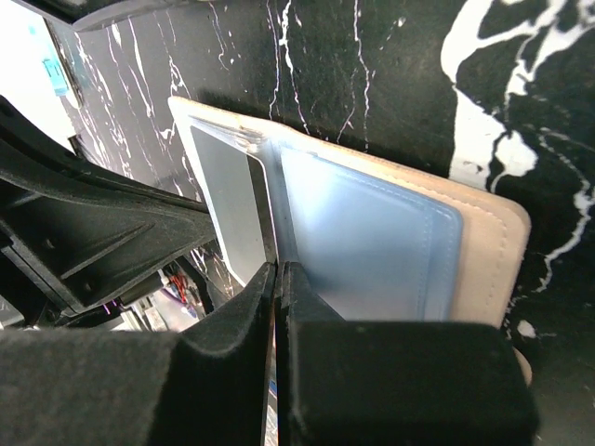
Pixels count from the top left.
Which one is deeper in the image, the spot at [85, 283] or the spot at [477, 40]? The spot at [85, 283]
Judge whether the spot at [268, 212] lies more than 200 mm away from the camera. No
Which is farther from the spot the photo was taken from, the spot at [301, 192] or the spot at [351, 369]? The spot at [301, 192]
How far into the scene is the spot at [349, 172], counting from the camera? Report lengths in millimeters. 101 mm
